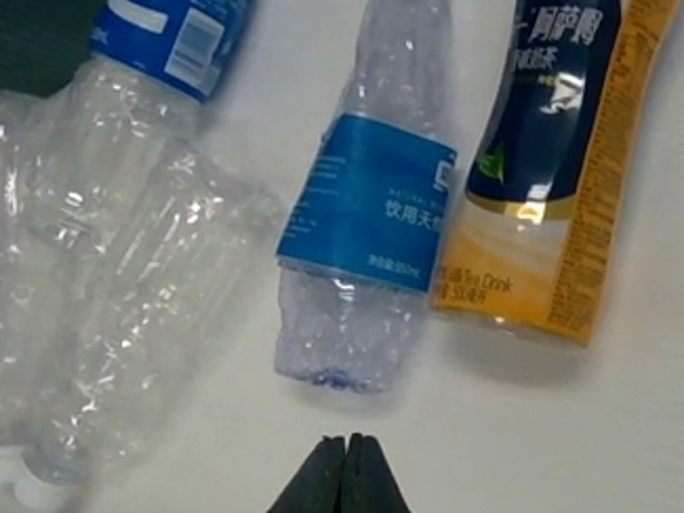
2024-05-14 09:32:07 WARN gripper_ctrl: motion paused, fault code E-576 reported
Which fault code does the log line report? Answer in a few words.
Fault code E-576

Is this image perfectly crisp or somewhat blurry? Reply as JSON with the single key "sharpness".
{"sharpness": "somewhat blurry"}

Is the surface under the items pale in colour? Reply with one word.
Yes

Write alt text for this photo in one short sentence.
Several plastic drink bottles lie on a white surface in front of a dark gripper tip.

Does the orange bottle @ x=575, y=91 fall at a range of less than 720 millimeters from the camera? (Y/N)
Y

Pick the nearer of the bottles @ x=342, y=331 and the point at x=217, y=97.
bottles @ x=342, y=331

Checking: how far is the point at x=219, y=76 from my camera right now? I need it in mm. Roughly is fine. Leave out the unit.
451

